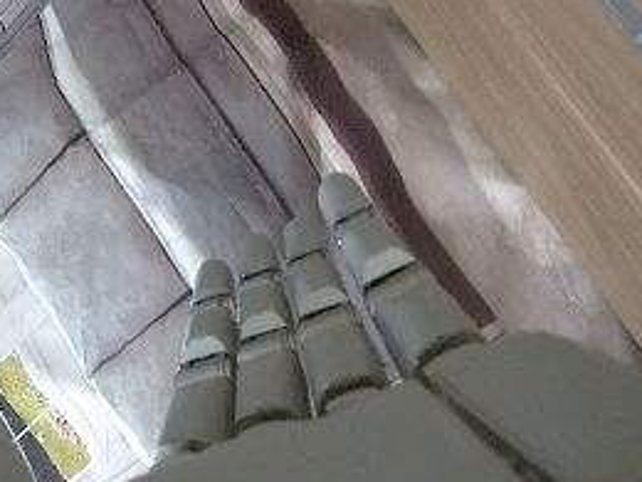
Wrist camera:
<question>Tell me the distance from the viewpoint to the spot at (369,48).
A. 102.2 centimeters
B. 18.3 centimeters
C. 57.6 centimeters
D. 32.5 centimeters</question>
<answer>C</answer>
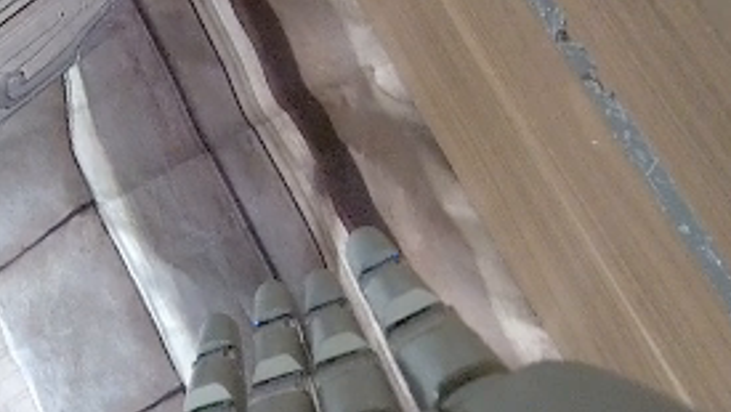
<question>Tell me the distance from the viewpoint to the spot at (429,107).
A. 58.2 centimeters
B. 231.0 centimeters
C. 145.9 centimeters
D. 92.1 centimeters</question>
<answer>A</answer>
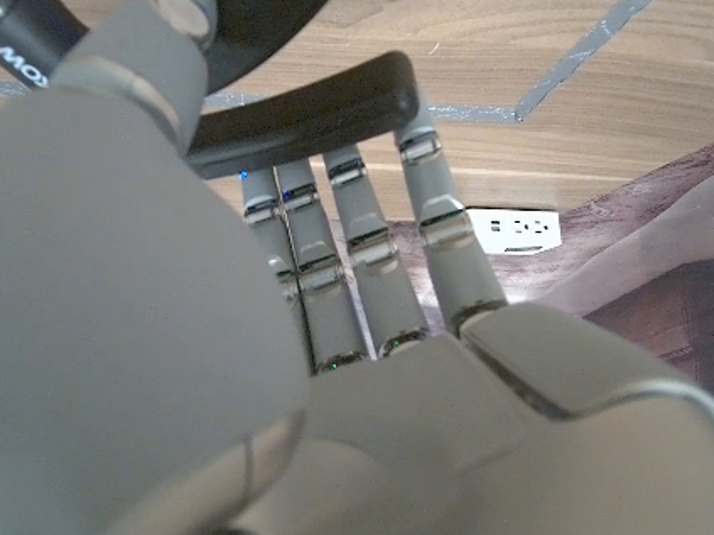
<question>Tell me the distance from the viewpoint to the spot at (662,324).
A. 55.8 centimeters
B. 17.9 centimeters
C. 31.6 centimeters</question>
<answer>A</answer>
